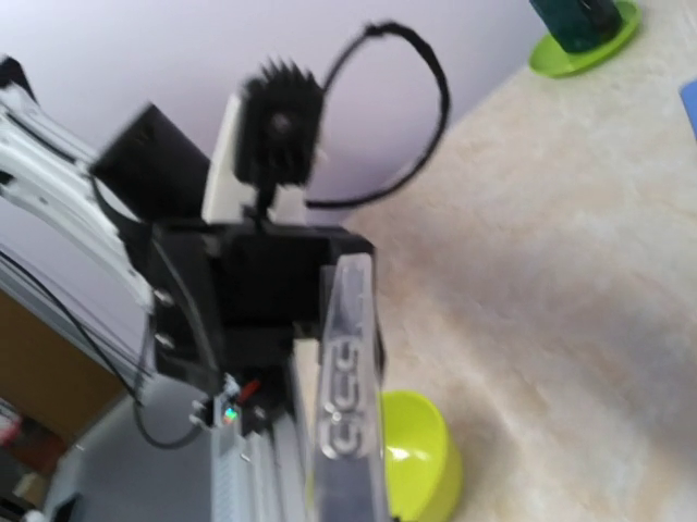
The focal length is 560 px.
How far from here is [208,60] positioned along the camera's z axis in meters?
0.669

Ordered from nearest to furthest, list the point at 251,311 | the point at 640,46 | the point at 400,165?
1. the point at 251,311
2. the point at 640,46
3. the point at 400,165

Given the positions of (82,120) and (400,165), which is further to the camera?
(400,165)

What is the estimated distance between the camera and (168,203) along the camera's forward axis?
31.4 centimetres

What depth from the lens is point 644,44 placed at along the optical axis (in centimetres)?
54.2

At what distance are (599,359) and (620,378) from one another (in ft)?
0.076

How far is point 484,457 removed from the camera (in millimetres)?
355

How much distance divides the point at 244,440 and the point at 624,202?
0.425 m

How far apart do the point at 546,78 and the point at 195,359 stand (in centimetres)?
57.7

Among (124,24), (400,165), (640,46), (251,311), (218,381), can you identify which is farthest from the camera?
(400,165)

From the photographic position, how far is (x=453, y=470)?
1.064ft

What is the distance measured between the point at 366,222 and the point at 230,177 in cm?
45.6

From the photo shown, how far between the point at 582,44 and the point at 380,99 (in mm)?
267

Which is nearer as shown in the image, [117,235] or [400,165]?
[117,235]

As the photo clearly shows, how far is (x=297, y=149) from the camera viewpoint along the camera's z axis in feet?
0.787

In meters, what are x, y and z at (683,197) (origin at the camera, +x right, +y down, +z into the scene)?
(0.256, -0.048, 0.377)

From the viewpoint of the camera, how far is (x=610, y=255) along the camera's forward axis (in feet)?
1.293

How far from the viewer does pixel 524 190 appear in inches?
20.56

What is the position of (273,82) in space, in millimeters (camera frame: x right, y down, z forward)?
(-28, -72, 217)

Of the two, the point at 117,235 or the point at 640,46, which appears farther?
the point at 640,46

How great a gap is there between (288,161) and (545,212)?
0.315 metres

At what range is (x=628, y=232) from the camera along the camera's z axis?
396mm

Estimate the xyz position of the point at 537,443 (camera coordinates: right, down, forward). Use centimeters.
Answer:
(12.4, 11.6, 33.4)
